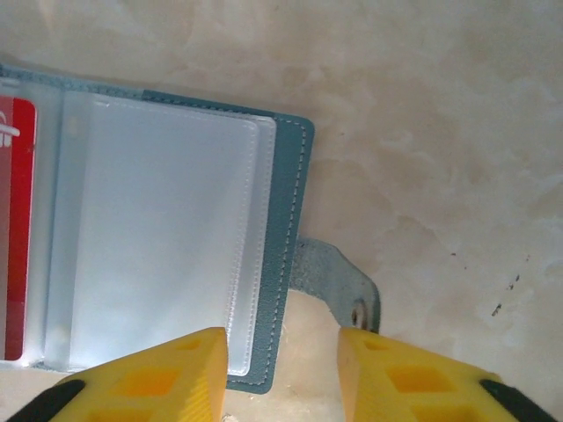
### In the wrist camera image, does the gripper need to move up or down to point straight at the red credit card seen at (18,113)?
up

### What is the lateral distance, with direction, from the gripper tips to the red credit card? (Unit: millimetres) Roughly is fine.
left by 81

### If the gripper moves 52 mm in the direction it points, is it still short of the red credit card, or not? Yes or no?
No.

